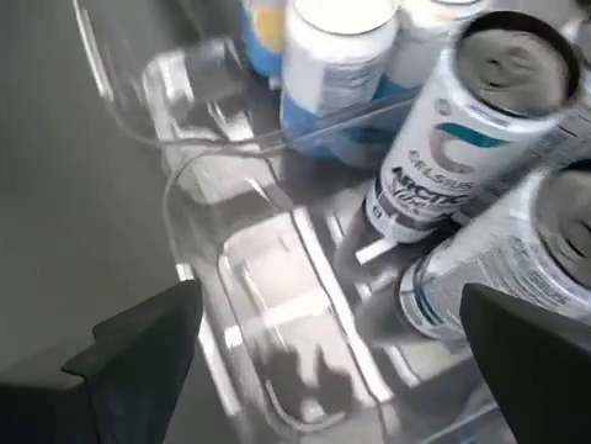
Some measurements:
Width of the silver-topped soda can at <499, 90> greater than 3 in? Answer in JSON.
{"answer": false}
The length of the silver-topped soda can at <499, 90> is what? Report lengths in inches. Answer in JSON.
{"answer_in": 6.2}
